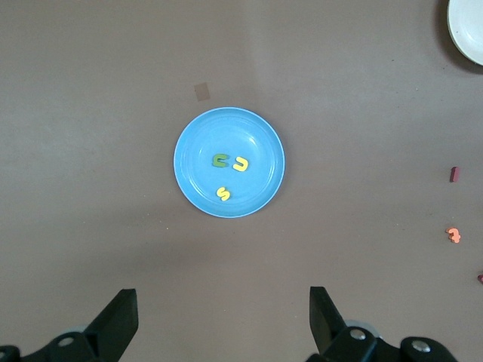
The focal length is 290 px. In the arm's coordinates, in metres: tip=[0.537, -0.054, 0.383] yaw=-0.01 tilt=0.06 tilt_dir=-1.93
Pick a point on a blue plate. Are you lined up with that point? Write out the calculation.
Blue plate: pixel (196, 136)
Going straight down, the gripper lands at: (242, 187)
Error right in the image: about -0.083 m
Error up in the image: about 0.095 m
Image right, in the arm's axes = (cos(yaw), sin(yaw)) = (cos(-0.01), sin(-0.01)) = (1.000, -0.010)
Image up, in the arm's axes = (-sin(yaw), cos(yaw)) = (0.010, 1.000)
Move = error right * image right + error up * image up = -0.083 * (1.000, -0.010) + 0.095 * (0.010, 1.000) = (-0.082, 0.096) m
Goal = tip + move = (0.537, -0.054) + (-0.082, 0.096) = (0.455, 0.042) m
Length of the move = sqrt((-0.082)^2 + 0.096^2) = 0.126 m
Lined up (within 0.02 m)? 0.126 >= 0.02, so no
